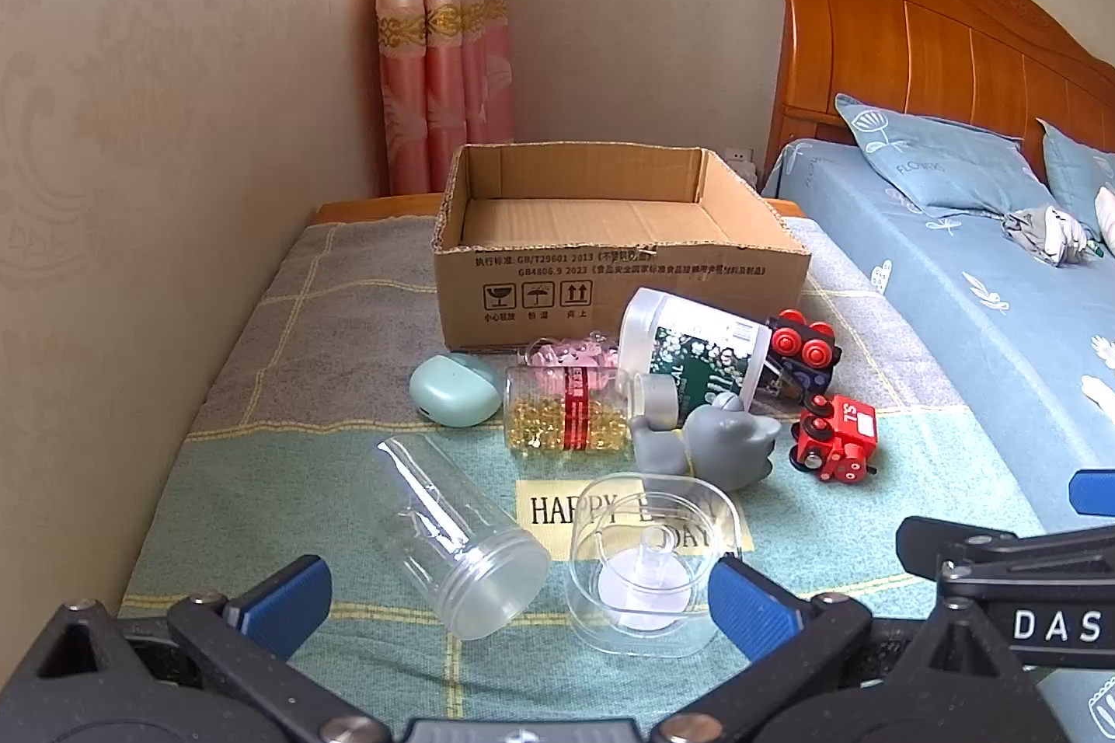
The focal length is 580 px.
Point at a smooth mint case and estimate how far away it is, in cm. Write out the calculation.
Pixel: (454, 390)
Edge pixels: (409, 390), (502, 390)
Span in the image = 502 - 409 = 93 px
Real span ≈ 5.6 cm
Depth = focal length × real span / span in the image = 580 × 5.6 / 93 = 34.9 cm
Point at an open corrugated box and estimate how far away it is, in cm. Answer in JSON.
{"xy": [621, 268], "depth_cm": 35.1}
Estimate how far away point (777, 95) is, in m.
1.232
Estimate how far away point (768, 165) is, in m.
1.366
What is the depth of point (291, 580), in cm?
11.7
